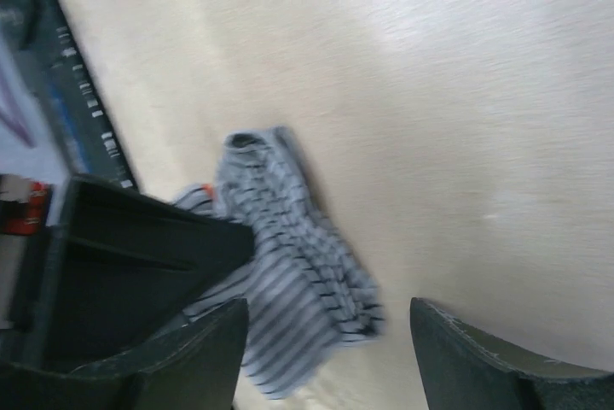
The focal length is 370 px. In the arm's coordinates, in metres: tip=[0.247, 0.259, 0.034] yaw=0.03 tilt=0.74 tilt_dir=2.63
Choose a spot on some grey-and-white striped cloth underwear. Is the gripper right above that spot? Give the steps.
Grey-and-white striped cloth underwear: at (304, 284)
Spot straight below the gripper: (360, 275)
Gap right in the image ≈ -0.019 m
Gap up in the image ≈ -0.004 m
Image right, in the arm's axes = (cos(yaw), sin(yaw)) = (cos(0.03), sin(0.03)) = (1.000, 0.030)
Image up, in the arm's axes = (-sin(yaw), cos(yaw)) = (-0.030, 1.000)
Move = gap right * image right + gap up * image up = -0.019 * (1.000, 0.030) + (-0.004) * (-0.030, 1.000) = (-0.019, -0.005) m
Goal = tip + move = (0.247, 0.259) + (-0.019, -0.005) = (0.228, 0.254) m
Distance to move = sqrt((-0.019)^2 + (-0.005)^2) = 0.01965 m
Lined up (within 0.02 m)? 0.01965 < 0.02, so yes
